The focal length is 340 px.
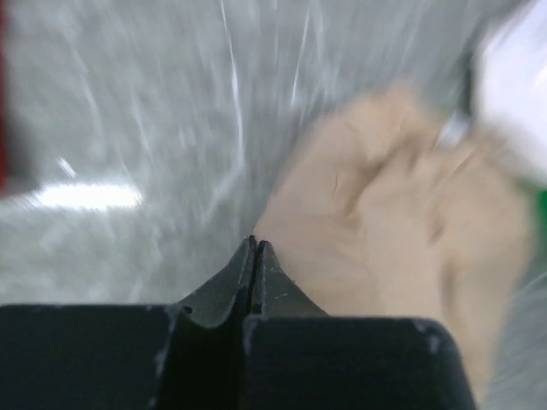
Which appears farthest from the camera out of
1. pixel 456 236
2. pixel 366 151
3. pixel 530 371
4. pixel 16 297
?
pixel 530 371

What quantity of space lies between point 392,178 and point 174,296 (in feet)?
0.823

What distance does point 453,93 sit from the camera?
1.328ft

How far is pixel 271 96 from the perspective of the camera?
33.2 cm

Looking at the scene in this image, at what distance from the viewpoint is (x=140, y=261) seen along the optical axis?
0.291 m

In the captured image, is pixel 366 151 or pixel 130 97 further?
pixel 366 151

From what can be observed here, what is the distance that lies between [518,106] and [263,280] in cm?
40.0

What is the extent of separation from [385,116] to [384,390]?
1.223 feet

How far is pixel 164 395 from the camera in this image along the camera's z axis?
0.035 meters

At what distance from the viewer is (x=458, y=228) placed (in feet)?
1.302

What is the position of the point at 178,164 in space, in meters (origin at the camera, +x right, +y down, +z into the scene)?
(-0.084, -0.036, 0.303)

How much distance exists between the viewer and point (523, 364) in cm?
43.0

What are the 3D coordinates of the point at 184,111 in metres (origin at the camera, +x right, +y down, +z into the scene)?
(-0.080, -0.083, 0.306)

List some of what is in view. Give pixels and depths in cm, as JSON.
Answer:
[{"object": "tan-beige t-shirt", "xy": [388, 196], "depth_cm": 36.4}]

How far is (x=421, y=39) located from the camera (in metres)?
0.391

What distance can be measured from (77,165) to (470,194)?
41.2 centimetres

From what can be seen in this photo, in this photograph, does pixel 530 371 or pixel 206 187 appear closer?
pixel 206 187

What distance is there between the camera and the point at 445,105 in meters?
0.400
